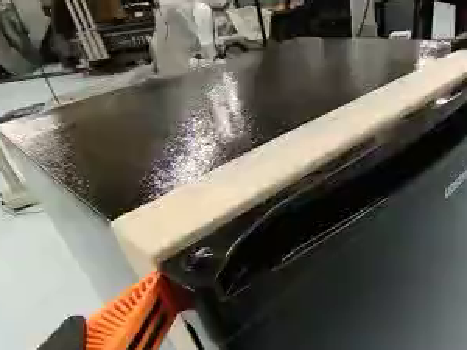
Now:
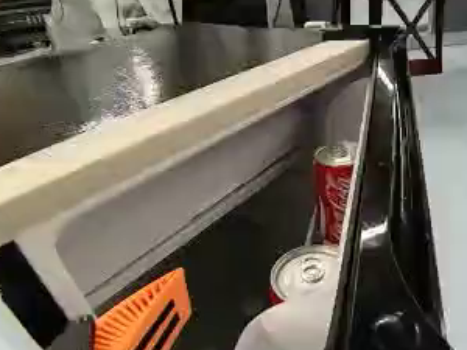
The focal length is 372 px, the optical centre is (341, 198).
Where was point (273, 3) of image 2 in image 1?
[358, 16]
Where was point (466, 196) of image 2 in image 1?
out of view
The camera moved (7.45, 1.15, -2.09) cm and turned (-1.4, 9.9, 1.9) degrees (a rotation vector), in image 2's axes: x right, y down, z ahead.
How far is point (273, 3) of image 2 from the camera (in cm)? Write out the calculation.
Same point in image 1: (358, 16)
Lens distortion: small
Corrected for the turn = (358, 16) rotated by (1.4, -9.9, -1.9) degrees = (287, 4)
Shift in x = 287 - 273 = 14 px
Pixels from centre = 287 - 341 = -54 px
Depth = (focal length * move right - pixels from centre * move ahead) / shift = (372 * 7.45 - (-54) * (-2.09)) / 14 = (2771.4 - 112.86) / 14 = 2658.54 / 14 = 189.9 cm
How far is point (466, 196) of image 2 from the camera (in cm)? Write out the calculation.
Same point in image 1: out of view, so can't triangulate
Depth by eye: about 162.0 cm
